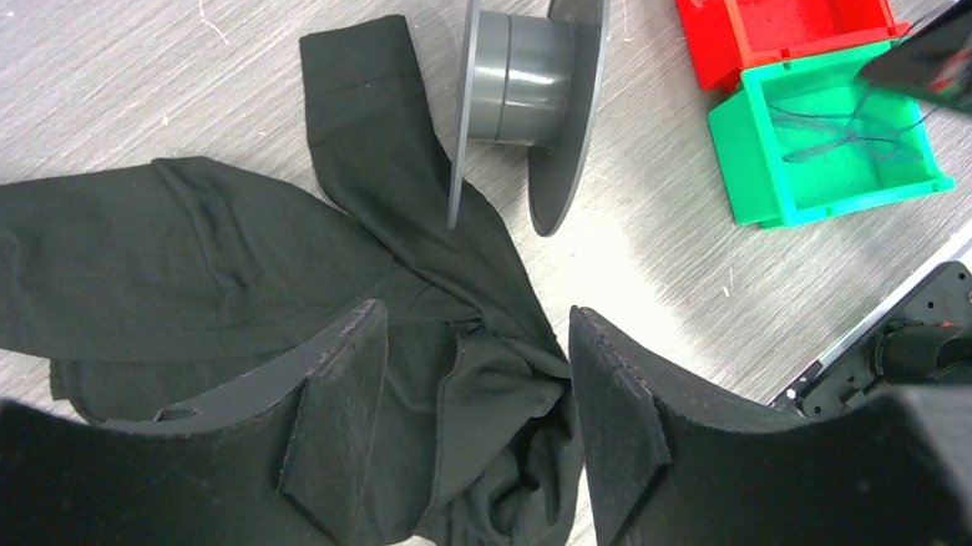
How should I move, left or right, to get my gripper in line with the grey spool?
right

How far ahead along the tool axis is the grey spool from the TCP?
199 mm

